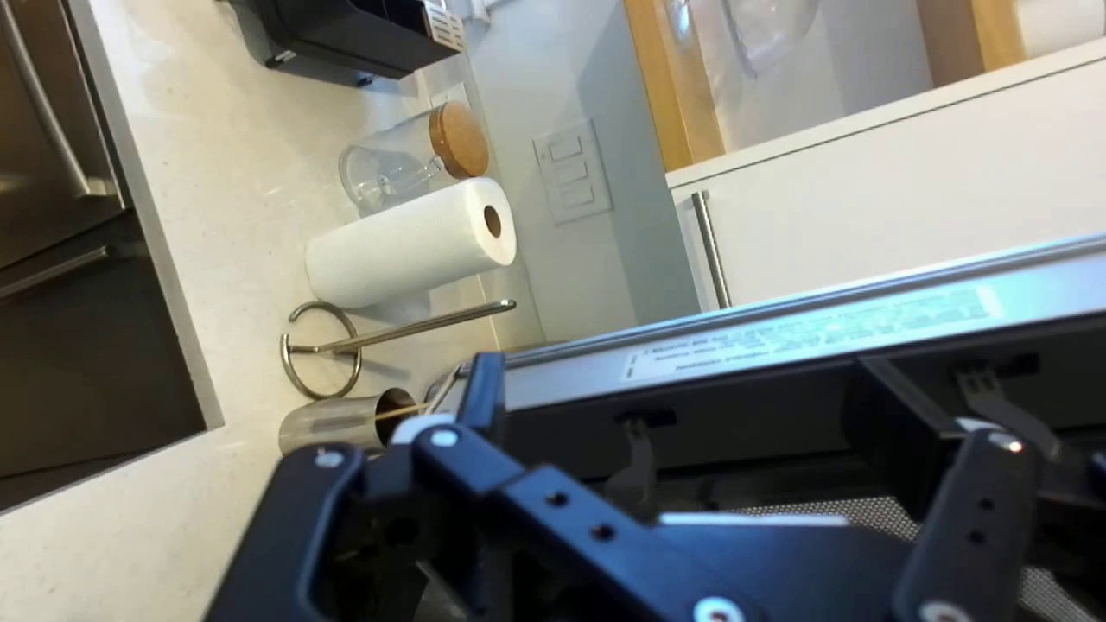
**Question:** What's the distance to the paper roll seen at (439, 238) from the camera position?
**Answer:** Approximately 31.6 inches.

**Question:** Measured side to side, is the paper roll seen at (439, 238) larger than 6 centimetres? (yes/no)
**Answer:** Yes.

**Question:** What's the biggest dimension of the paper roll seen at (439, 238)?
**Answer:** Approximately 11.8 inches.

